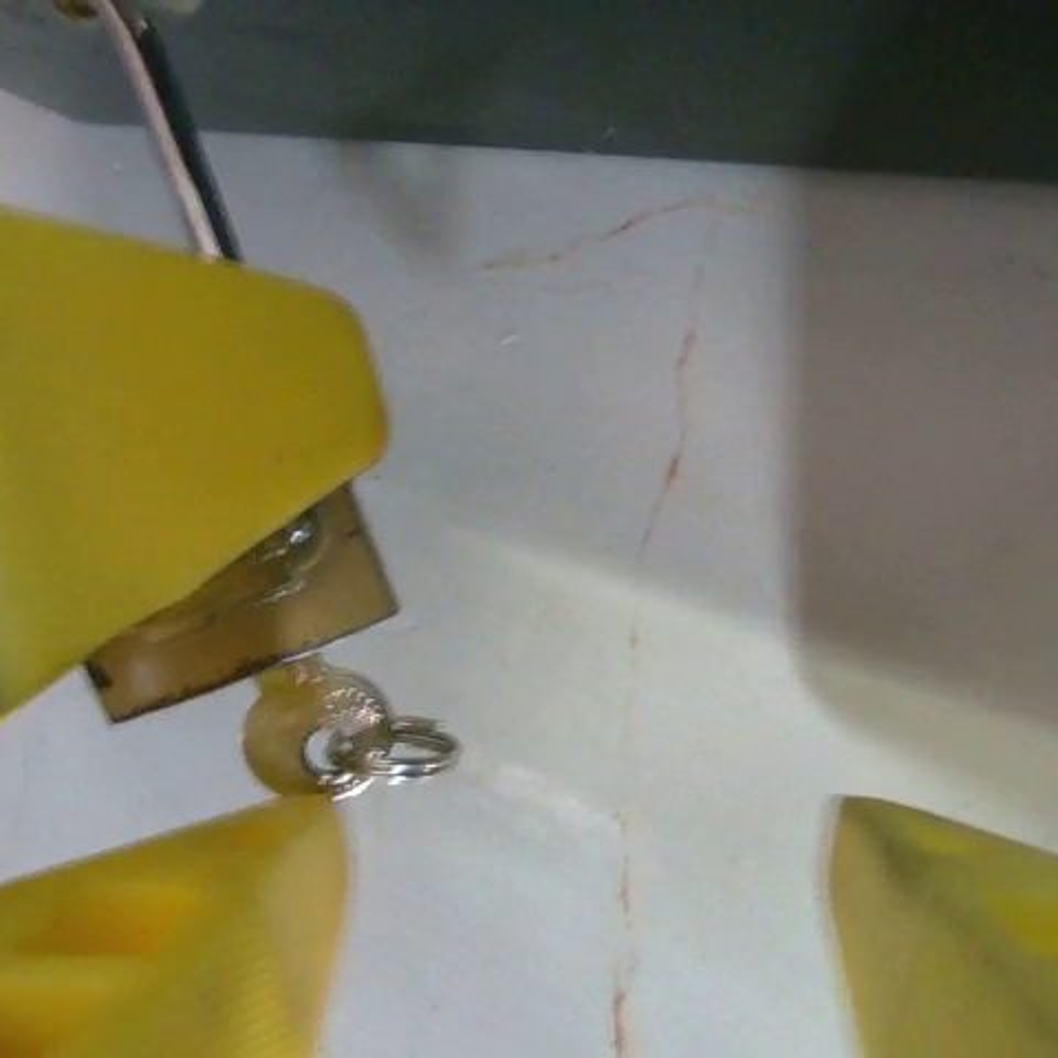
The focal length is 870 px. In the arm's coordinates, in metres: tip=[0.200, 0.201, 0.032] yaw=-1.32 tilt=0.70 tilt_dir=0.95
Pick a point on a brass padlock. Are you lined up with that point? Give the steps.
Brass padlock: pixel (254, 624)
Spot straight below the gripper: (669, 794)
Gap right in the picture ≈ -0.022 m
Gap up in the picture ≈ 0.024 m
Picture right, in the arm's axes = (cos(yaw), sin(yaw)) = (cos(-1.32), sin(-1.32)) = (0.248, -0.969)
Picture up, in the arm's axes = (-sin(yaw), cos(yaw)) = (0.969, 0.248)
Move = gap right × picture right + gap up × picture up = -0.022 × (0.248, -0.969) + 0.024 × (0.969, 0.248) = (0.018, 0.027) m
New position = tip + move = (0.200, 0.201) + (0.018, 0.027) = (0.218, 0.228) m
Distance to move = √(0.018² + 0.027²) = 0.032 m
Lined up (within 0.02 m)? 0.032 ≥ 0.02, so no
